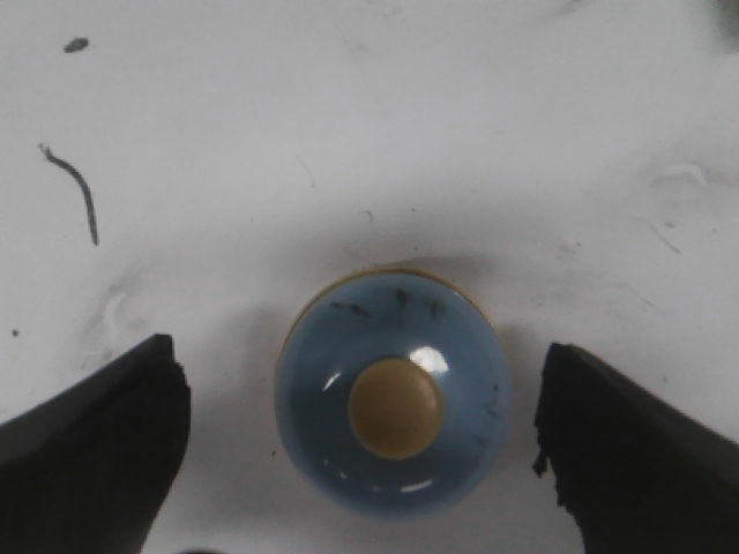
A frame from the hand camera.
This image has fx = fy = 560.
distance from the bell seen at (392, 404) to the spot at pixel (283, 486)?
6.1 centimetres.
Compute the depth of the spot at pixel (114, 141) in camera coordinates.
17.6 centimetres.
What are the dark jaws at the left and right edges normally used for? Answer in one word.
Gripping
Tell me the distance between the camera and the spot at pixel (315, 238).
17.1 centimetres.
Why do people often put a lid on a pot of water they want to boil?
To heat it faster
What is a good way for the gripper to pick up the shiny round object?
Gently, by opposite sides
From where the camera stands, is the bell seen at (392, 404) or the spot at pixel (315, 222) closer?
The bell seen at (392, 404).
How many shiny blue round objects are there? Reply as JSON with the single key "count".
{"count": 1}
